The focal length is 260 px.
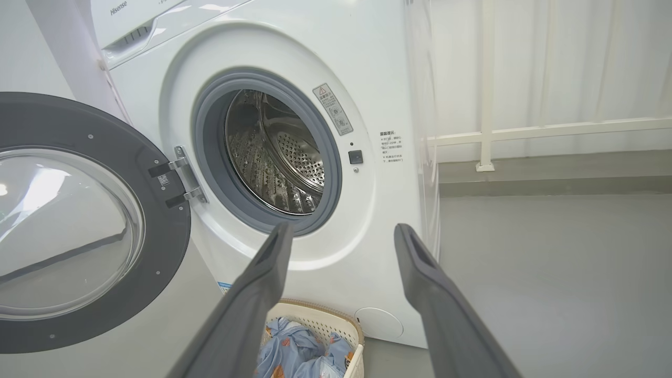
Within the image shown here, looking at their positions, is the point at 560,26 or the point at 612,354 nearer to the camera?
the point at 612,354

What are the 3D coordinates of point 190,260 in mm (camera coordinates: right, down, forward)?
(-601, 300, 1075)

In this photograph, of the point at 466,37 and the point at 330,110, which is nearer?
the point at 330,110

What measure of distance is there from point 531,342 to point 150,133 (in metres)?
0.919

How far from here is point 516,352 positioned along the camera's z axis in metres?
0.516

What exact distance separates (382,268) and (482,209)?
0.730 m

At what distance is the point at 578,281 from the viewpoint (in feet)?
2.063

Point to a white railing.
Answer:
(525, 131)

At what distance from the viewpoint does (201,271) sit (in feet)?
3.259

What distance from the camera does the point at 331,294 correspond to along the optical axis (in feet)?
1.848

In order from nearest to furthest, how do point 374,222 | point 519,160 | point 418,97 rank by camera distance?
point 418,97
point 374,222
point 519,160

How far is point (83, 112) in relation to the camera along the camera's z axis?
0.422 m

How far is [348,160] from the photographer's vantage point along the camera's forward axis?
0.422 meters

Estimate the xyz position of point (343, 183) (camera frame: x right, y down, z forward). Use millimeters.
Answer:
(15, -9, 446)

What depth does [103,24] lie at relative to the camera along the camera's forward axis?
18.35 inches

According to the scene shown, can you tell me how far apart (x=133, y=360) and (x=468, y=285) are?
0.942 m

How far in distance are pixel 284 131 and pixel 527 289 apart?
2.603 feet

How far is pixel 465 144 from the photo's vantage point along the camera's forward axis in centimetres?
106.8

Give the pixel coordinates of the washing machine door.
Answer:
(79, 226)
